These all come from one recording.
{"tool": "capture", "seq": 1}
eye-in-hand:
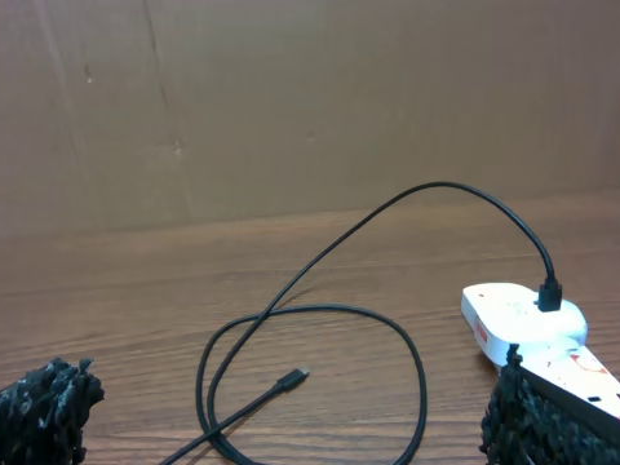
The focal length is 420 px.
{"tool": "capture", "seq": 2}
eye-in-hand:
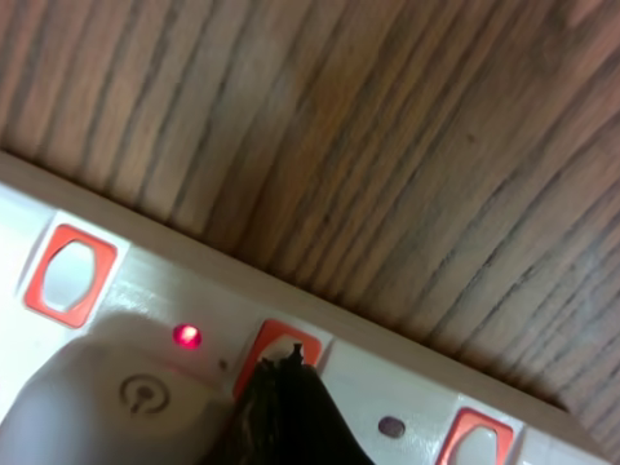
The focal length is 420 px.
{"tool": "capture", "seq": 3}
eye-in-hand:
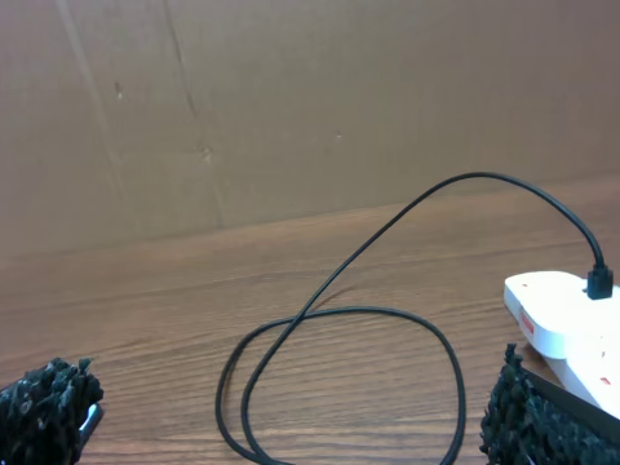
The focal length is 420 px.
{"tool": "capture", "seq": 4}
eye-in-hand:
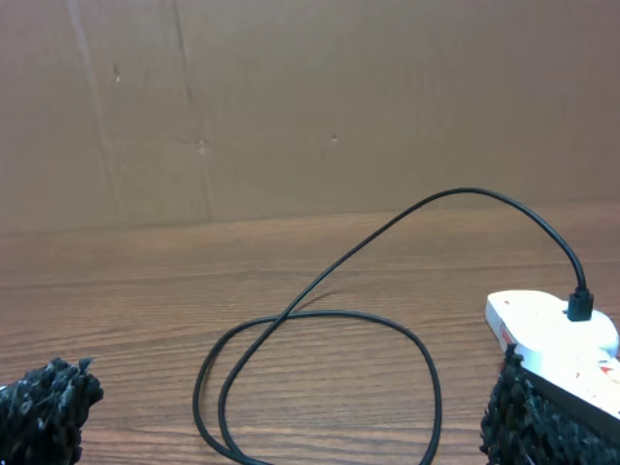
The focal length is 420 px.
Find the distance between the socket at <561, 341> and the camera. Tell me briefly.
Close to 11.5 inches.

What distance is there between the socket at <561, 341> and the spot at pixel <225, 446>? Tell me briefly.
Looks like 9.6 inches.

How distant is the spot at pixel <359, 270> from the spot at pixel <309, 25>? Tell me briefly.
Straight line: 12.4 inches.

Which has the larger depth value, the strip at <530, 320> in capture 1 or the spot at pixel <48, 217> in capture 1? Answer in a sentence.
The spot at pixel <48, 217> in capture 1 is further.

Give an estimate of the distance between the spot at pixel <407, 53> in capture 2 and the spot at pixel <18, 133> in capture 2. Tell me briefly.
Estimated: 4.1 inches.

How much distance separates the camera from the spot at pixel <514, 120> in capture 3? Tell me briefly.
Around 22.6 inches.

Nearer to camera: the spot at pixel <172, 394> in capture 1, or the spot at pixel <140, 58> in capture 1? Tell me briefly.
Should be the spot at pixel <172, 394> in capture 1.

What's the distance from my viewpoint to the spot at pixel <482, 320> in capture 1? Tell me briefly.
Around 12.7 inches.

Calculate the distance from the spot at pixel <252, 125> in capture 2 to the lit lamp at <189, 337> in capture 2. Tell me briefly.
approx 2.2 inches

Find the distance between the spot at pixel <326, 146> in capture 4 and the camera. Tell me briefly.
23.4 inches or so.

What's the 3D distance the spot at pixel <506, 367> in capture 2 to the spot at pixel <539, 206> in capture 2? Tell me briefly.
Roughly 1.9 inches in a straight line.

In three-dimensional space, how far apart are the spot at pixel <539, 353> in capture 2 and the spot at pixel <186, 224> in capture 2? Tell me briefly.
approx 4.2 inches

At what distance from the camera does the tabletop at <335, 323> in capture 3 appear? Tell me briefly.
Roughly 15.9 inches from the viewpoint.

